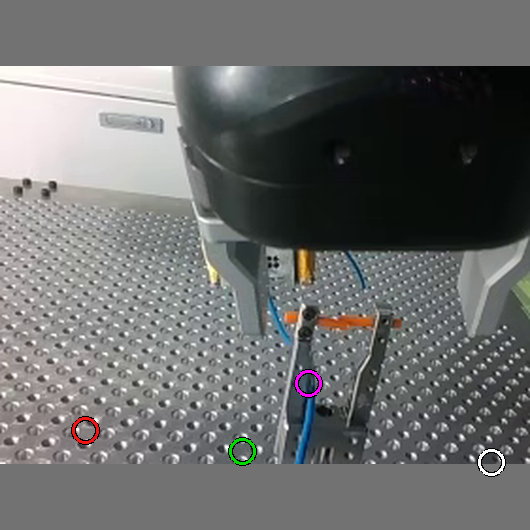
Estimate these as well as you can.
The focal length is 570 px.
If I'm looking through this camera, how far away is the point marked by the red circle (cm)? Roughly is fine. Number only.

35

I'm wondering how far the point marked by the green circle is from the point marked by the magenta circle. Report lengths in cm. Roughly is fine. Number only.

17

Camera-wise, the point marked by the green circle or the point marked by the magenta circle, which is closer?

point marked by the magenta circle

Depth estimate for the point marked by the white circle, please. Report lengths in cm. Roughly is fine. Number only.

36

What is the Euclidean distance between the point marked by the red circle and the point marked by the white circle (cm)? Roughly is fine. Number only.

26

